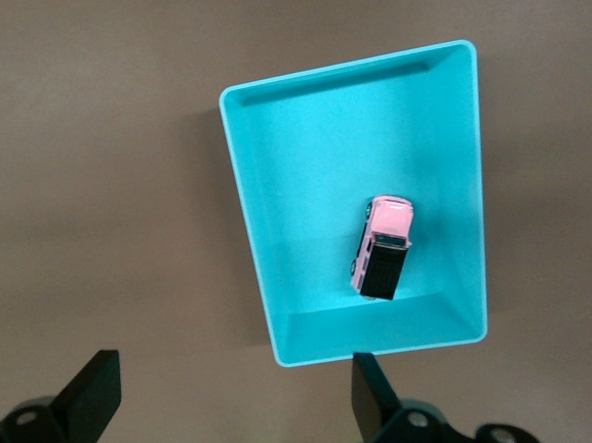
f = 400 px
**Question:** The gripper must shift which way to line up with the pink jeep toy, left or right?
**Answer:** right

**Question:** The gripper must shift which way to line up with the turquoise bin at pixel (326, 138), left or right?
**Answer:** right

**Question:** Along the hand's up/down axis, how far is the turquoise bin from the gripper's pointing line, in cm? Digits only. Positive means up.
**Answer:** 11.7

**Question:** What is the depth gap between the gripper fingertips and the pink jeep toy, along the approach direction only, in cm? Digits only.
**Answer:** 30.7

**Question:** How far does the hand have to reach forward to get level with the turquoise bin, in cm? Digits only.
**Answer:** 33.7

